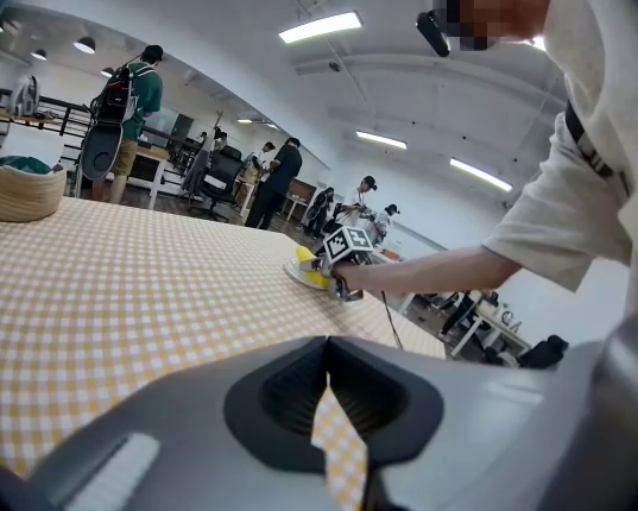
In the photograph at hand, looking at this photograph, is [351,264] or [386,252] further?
[386,252]

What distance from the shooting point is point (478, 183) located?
3165 millimetres

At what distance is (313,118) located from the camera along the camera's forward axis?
3.753m

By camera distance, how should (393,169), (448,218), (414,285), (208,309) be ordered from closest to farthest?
(208,309) → (414,285) → (448,218) → (393,169)

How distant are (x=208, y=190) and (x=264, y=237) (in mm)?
2149

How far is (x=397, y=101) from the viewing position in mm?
2559

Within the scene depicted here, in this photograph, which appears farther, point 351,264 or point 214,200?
point 214,200

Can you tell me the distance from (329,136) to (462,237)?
4407 mm

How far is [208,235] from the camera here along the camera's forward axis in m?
0.458

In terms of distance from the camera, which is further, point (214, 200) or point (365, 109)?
point (365, 109)

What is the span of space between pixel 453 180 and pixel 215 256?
515.9 cm

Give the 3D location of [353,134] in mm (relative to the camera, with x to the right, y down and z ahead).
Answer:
(976, -3430, 4429)

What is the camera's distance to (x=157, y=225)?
1.172 ft

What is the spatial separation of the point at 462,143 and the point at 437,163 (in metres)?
0.996

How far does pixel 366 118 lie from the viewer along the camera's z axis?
3.488 meters

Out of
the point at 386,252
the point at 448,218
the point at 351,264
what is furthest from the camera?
the point at 448,218

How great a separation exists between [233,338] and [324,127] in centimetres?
533.4

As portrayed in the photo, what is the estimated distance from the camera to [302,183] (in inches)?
224.11

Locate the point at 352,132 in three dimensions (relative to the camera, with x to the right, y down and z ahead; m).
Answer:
(0.930, -3.452, 4.352)

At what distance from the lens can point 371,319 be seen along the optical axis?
46.3 centimetres

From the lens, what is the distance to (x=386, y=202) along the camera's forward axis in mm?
4476

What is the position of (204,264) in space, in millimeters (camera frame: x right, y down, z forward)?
(-237, 20, 338)

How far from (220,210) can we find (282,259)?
130.29 inches
